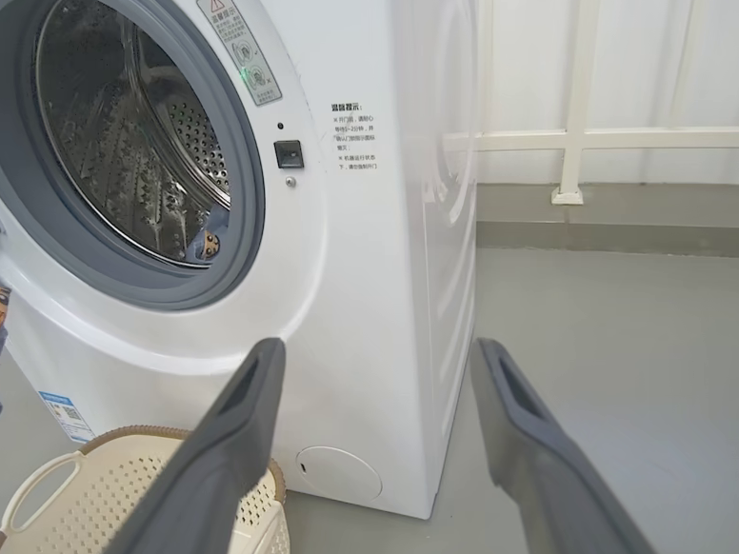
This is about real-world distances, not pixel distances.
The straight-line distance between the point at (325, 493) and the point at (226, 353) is 8.4 in.
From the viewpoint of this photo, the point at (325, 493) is 22.0 in away.
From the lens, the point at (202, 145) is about 27.3 in away.
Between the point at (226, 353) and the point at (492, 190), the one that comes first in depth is the point at (226, 353).
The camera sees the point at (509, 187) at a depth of 47.5 in.
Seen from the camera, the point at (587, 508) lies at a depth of 2.5 in.
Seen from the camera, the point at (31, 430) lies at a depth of 31.0 in.
